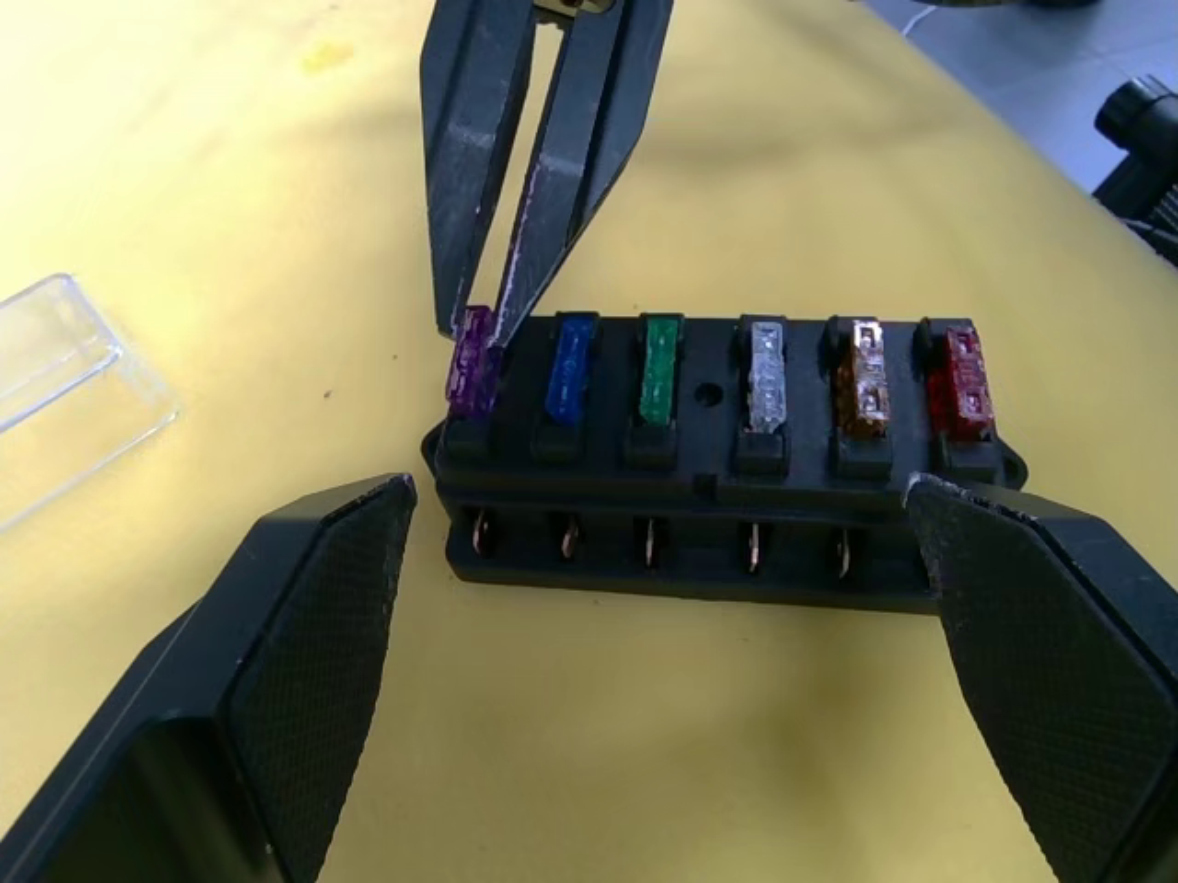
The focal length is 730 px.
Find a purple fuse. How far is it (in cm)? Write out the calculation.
Location: (472, 381)
Opposite edges: (466, 417), (485, 308)
Size in pixels = √((485 - 466)² + (417 - 308)²) = 111 px
Real size ≈ 1.9 cm
Depth = focal length × real size / size in pixels = 730 × 1.9 / 111 = 12.5 cm
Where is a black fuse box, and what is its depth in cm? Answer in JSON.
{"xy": [786, 516], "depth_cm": 11.4}
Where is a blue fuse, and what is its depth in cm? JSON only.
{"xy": [571, 366], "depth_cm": 12.0}
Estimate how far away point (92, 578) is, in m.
0.147
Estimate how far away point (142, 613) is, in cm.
14.1
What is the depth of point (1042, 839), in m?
0.070
